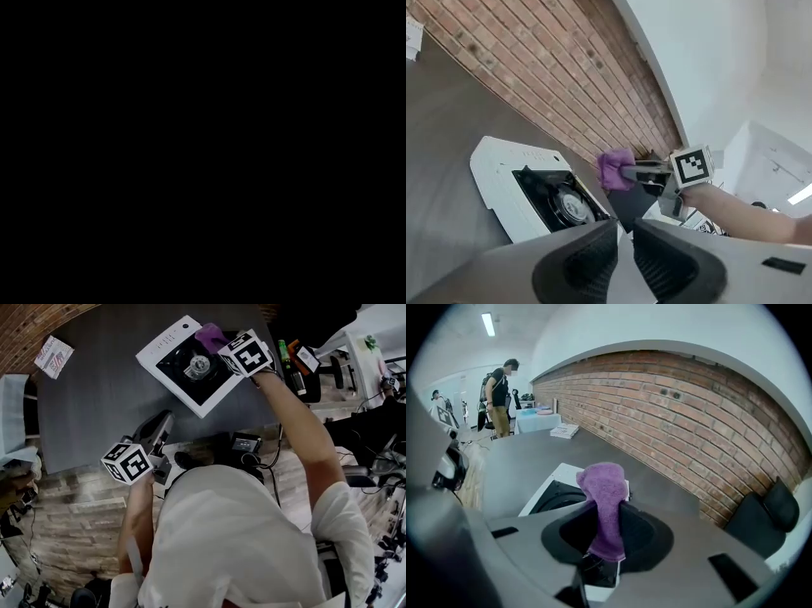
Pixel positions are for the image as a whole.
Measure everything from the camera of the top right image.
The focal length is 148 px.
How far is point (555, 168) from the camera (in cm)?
36.8
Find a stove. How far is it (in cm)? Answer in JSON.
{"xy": [503, 176], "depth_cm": 20.1}
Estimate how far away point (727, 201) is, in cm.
24.3
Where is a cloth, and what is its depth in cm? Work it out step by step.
Pixel: (617, 168)
Edges: (616, 149), (616, 190)
Size in pixels = 190 - 149 = 41 px
Actual size ~ 9.7 cm
Depth = focal length * actual size / size in pixels = 148 * 9.7 / 41 = 35.0 cm
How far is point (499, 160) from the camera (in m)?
0.21
